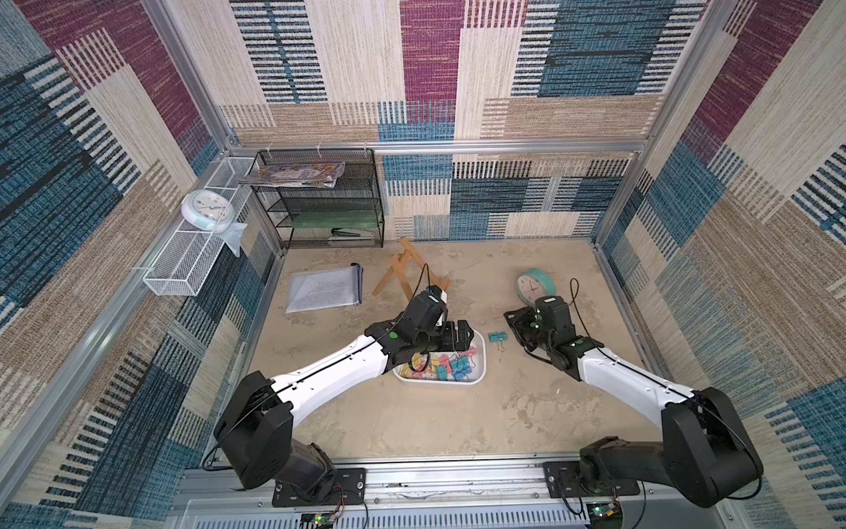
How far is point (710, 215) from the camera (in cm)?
77.3
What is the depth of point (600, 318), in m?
1.021
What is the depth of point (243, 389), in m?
0.447
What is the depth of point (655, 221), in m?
0.961
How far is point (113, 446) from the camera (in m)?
0.603
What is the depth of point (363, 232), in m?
1.104
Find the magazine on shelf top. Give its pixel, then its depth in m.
(284, 174), 0.884 m
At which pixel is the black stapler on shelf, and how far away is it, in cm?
(339, 232), 112.8 cm
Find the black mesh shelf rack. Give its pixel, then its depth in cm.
(348, 214), 112.2 cm
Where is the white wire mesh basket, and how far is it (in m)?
(181, 267), 0.714 m
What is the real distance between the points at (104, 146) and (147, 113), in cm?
13.8
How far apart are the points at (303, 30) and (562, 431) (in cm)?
110.9
